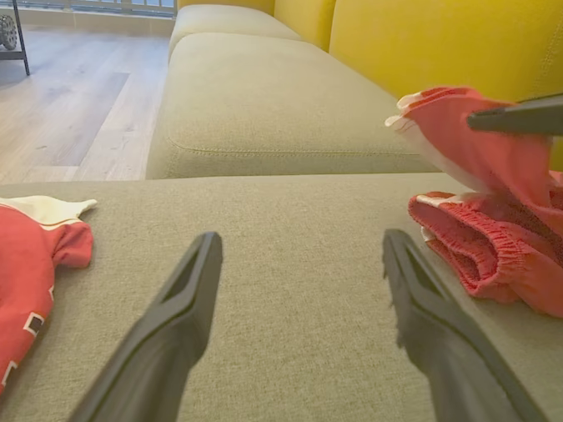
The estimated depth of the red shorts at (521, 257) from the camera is 26.4 cm.
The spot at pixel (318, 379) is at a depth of 23.8 cm.
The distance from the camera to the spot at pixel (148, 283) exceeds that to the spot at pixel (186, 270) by 20.3 cm.
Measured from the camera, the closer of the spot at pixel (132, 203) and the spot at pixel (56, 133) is the spot at pixel (132, 203).
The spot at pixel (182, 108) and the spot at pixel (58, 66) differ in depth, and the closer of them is the spot at pixel (182, 108).
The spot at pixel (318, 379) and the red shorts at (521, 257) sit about 15.7 cm from each other.
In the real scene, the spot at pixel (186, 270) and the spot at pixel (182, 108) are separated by 71.2 cm, point to point.
